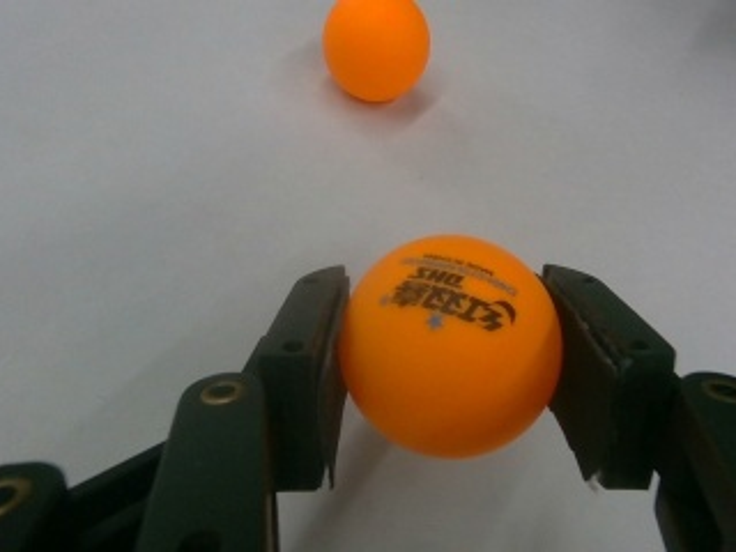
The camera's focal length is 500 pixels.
**Question:** Distance, the surface at (617,219) to the surface at (42,208), in centimeters? Reply in plain English.
**Answer:** Around 19.0 centimetres.

**Question:** Please report the distance between the lens and the surface at (405,152). Give it in centimeters. Reply in plain English.
**Answer:** I'd estimate 18.3 centimetres.

**Question:** Tell me the distance between the surface at (405,152) and the surface at (58,175). Give it in centimeters. Reply in plain English.
**Answer:** I get 11.3 centimetres.

**Question:** Tell me if the surface at (42,208) is farther away than the surface at (617,219). Return a boolean.
**Answer:** False

**Question:** distance camera the surface at (629,54)
Give it in centimeters. Reply in plain English.
**Answer:** Somewhere near 24.3 centimetres.

**Question:** Farther one, the surface at (58,175) or the surface at (139,362)? Reply in plain English.
**Answer:** The surface at (58,175), I'd say.

**Question:** From where this photo was taken, how far away is the surface at (663,304), in centimeters? Reply in plain English.
**Answer:** I'd estimate 16.3 centimetres.

